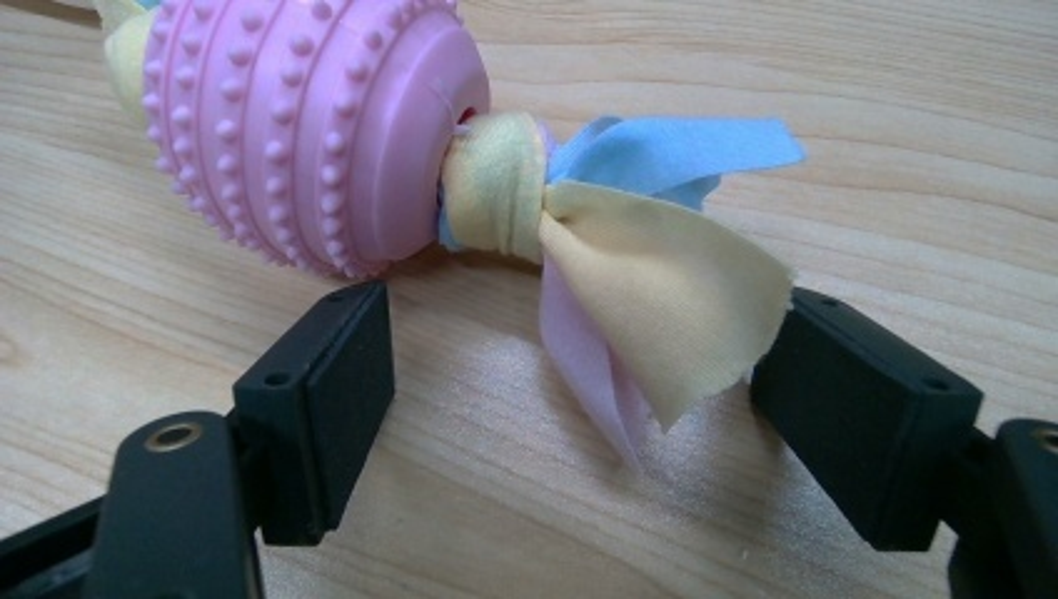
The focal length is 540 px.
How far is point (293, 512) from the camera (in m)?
0.06
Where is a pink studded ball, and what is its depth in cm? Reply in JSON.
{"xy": [310, 93], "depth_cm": 7.3}
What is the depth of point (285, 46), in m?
0.07
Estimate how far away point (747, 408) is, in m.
0.10
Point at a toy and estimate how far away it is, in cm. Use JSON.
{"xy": [343, 158], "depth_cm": 7.6}
